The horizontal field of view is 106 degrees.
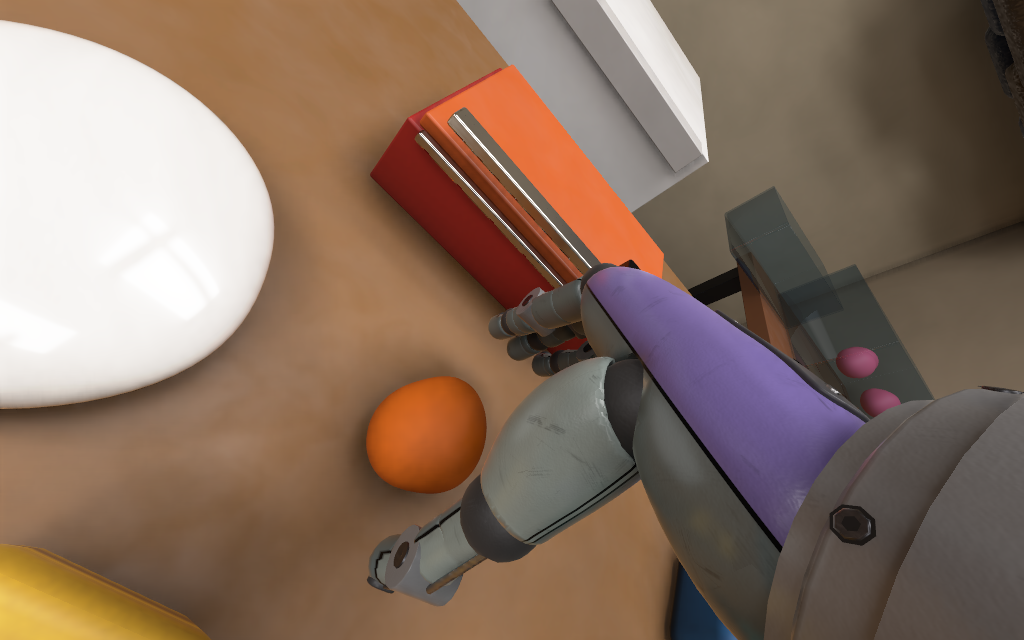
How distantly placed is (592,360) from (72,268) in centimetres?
15.3

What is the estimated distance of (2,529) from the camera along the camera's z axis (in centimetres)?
11.4

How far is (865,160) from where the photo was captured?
154.6 cm

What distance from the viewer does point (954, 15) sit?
1.240m

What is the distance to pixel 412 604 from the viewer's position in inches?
7.00

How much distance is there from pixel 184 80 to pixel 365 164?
0.096m

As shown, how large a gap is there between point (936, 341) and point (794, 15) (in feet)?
4.197

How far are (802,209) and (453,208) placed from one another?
202.5 centimetres

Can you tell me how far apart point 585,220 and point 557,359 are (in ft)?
0.488

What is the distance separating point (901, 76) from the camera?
4.477 feet

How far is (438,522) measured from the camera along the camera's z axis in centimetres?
10.8

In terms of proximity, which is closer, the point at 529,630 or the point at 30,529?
the point at 30,529

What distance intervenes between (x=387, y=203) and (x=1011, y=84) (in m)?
1.904

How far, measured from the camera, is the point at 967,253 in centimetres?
157.6

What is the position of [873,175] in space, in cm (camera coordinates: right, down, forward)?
(145.5, -58.2, 156.9)

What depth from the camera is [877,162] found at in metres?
1.538

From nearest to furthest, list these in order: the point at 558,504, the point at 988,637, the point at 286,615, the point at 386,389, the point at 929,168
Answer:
1. the point at 988,637
2. the point at 558,504
3. the point at 286,615
4. the point at 386,389
5. the point at 929,168

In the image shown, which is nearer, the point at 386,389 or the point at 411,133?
the point at 386,389

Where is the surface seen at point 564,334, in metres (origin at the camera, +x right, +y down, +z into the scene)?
(0.025, 0.007, 0.188)

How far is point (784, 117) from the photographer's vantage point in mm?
1541

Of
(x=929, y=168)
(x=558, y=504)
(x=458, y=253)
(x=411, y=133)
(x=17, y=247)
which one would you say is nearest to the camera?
(x=558, y=504)

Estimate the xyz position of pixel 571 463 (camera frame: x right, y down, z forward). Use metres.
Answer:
(0.012, 0.030, 0.080)

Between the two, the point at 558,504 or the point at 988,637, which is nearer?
the point at 988,637
